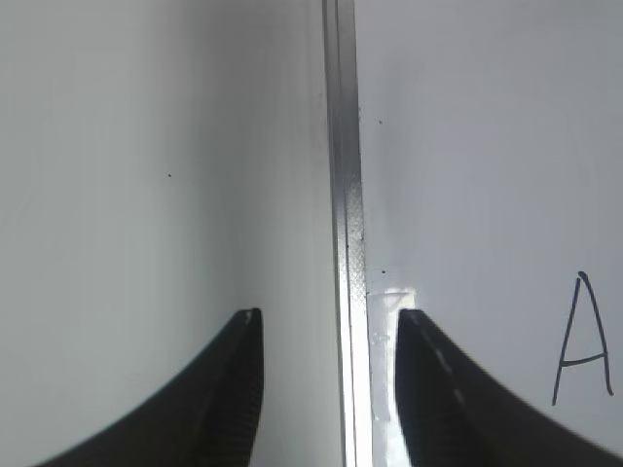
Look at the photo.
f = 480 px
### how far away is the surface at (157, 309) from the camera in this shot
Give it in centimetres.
29.4 centimetres

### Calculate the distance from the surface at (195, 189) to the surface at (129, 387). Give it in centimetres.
12.9 centimetres

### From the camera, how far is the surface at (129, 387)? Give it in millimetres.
298 millimetres

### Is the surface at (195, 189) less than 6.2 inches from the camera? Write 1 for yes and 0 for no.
0

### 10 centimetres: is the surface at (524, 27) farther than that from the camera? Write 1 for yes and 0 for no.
1

